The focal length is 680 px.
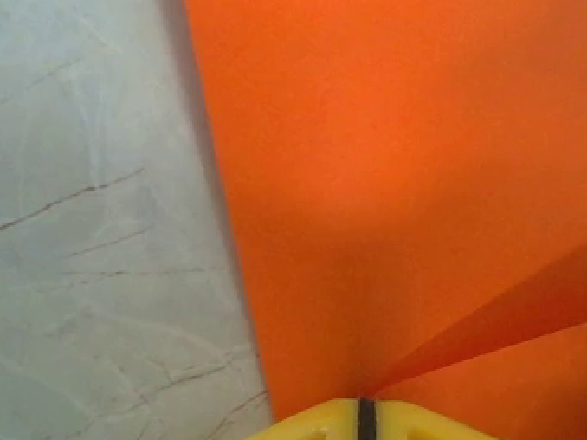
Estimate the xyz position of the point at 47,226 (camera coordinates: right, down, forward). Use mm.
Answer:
(-27, 1, 79)

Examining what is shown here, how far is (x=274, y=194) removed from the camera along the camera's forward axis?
0.294 ft

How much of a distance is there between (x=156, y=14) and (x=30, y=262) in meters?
0.032

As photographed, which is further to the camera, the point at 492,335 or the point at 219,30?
the point at 492,335

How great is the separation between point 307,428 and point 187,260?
0.025m

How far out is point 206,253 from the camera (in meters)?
0.087

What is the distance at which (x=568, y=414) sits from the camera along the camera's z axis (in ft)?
0.374

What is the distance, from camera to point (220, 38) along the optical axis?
0.280 ft

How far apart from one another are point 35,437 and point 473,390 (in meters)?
0.062

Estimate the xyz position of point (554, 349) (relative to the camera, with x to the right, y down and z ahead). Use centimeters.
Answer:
(4.4, 2.2, 11.2)

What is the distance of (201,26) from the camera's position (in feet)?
0.276

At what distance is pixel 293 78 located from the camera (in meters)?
0.089

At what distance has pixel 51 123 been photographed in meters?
0.078

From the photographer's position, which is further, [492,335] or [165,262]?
[492,335]

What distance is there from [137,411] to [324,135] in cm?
4.2

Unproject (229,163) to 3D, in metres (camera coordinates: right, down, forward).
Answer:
(-0.008, -0.007, 0.087)

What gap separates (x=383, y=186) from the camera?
0.096m

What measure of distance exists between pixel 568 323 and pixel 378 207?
44mm

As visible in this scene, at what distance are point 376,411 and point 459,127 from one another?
4.4 cm

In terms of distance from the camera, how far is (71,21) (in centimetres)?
7.8

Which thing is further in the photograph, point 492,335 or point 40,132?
point 492,335
